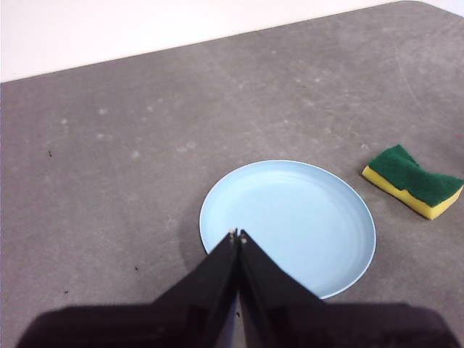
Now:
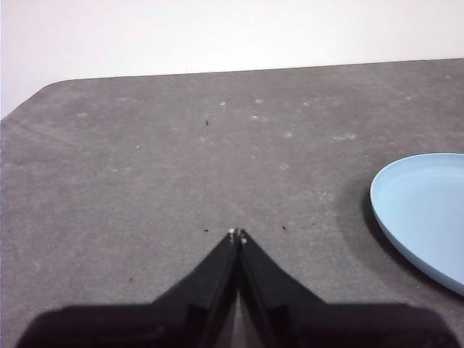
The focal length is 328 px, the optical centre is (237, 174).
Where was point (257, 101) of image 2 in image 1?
[100, 111]
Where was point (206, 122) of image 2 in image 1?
[49, 153]
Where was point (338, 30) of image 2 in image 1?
[170, 13]
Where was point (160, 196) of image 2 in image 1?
[15, 265]
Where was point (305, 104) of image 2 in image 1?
[150, 108]
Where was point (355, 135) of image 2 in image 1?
[195, 144]
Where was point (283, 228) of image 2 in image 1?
[136, 268]
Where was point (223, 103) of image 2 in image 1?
[65, 120]
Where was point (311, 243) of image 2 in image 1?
[159, 278]
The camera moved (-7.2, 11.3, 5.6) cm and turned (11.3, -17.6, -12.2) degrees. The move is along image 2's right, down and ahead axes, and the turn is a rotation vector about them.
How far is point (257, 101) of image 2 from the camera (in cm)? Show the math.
Same point in image 1: (100, 111)
Lens distortion: small
With the camera's turn undone = (100, 111) rotated by (-11.3, 17.6, 12.2) degrees = (217, 164)
Shift in y = 164 − 101 = 63 px
Pixels from centre = 164 − 174 = -10 px
Depth = (focal length × move down − pixels from centre × move ahead) ÷ shift = (328 × 11.3 − (-10) × 5.6) ÷ 63 = (3706.4 − (-56)) ÷ 63 = 3762.4 ÷ 63 = 59.7 cm
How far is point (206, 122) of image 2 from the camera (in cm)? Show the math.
Same point in image 1: (49, 153)
Lens distortion: small
With the camera's turn undone = (49, 153) rotated by (-11.3, 17.6, 12.2) degrees = (167, 192)
Shift in y = 192 − 122 = 70 px
Pixels from centre = 192 − 174 = 18 px
Depth = (focal length × move down − pixels from centre × move ahead) ÷ shift = (328 × 11.3 − 18 × 5.6) ÷ 70 = (3706.4 − 100.8) ÷ 70 = 3605.6 ÷ 70 = 51.5 cm
